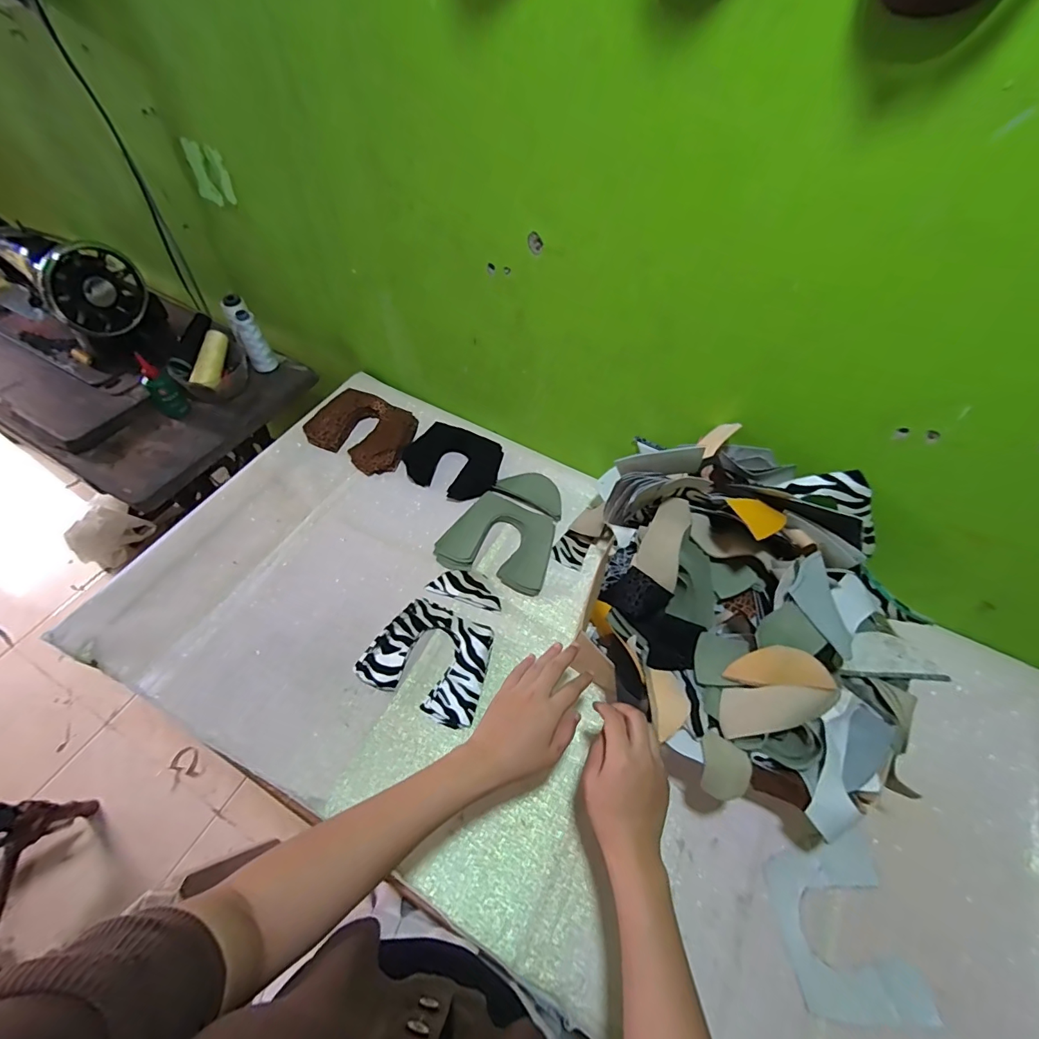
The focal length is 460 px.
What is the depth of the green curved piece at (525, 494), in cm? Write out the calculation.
Edges: (493, 484), (561, 518)
Real size ≈ 12.4 cm
Size in pixels = √((561 - 493)² + (518 - 484)²) = 76 px
Depth = focal length × real size / size in pixels = 460 × 12.4 / 76 = 75.1 cm
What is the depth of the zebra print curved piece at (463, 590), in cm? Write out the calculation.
Edges: (425, 586), (501, 608)
Real size ≈ 11.2 cm
Size in pixels = √((501 - 425)² + (608 - 586)²) = 79 px
Depth = focal length × real size / size in pixels = 460 × 11.2 / 79 = 65.2 cm
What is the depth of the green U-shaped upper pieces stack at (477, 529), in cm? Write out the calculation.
Edges: (437, 541), (544, 579)
Real size ≈ 17.2 cm
Size in pixels = √((544 - 437)² + (579 - 541)²) = 114 px
Depth = focal length × real size / size in pixels = 460 × 17.2 / 114 = 69.4 cm
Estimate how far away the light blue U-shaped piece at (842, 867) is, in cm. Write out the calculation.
Edges: (856, 826), (930, 1029)
Real size ≈ 21.9 cm
Size in pixels = √((930 - 856)² + (1029 - 826)²) = 216 px
Depth = focal length × real size / size in pixels = 460 × 21.9 / 216 = 46.6 cm
